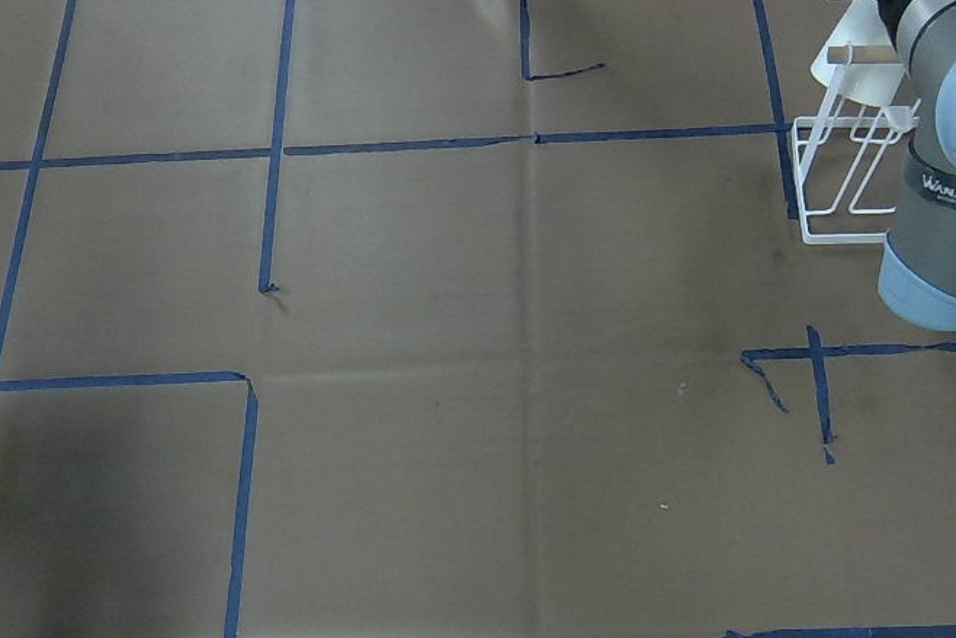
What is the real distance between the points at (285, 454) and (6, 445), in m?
0.244
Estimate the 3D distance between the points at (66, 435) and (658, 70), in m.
0.653
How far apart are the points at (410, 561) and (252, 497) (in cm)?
14.6
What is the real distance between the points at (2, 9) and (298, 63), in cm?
34.6
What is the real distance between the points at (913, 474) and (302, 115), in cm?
65.6
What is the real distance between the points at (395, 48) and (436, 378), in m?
0.377
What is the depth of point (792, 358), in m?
0.872
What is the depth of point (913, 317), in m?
0.667
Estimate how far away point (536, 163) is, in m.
0.974
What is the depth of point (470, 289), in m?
0.917
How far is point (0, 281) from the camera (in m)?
0.950
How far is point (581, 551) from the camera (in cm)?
81.3
